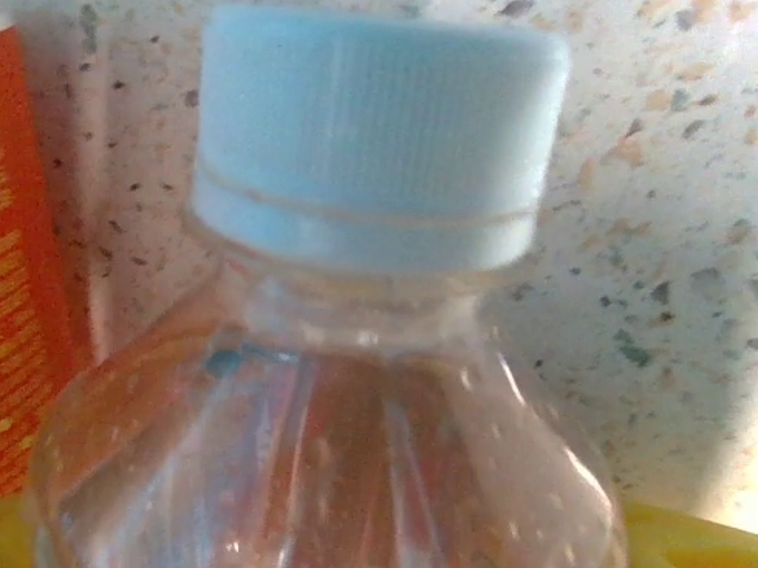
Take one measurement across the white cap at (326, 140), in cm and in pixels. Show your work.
Physical span ~ 4.9 cm
Edges: (199, 129), (546, 160)
Span in the image = sqrt((546 - 199)**2 + (160 - 129)**2) = 348 px
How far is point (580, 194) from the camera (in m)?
0.077
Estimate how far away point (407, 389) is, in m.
0.081
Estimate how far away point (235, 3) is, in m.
0.086
